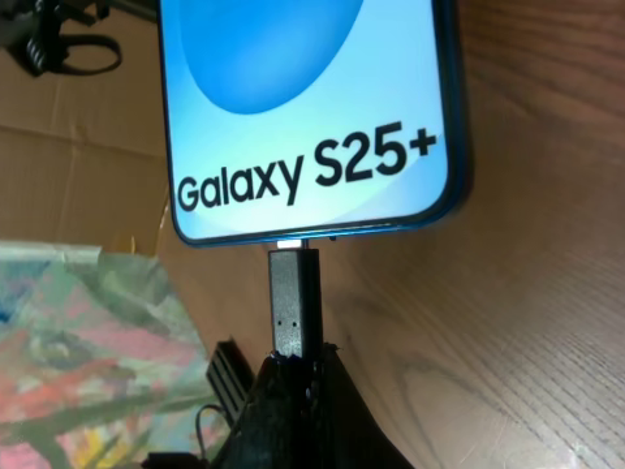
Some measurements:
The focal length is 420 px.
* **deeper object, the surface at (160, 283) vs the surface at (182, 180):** the surface at (160, 283)
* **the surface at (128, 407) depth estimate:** 103.4 centimetres
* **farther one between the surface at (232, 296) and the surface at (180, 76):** the surface at (232, 296)
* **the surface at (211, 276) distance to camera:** 64.2 centimetres
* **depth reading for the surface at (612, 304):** 25.0 centimetres
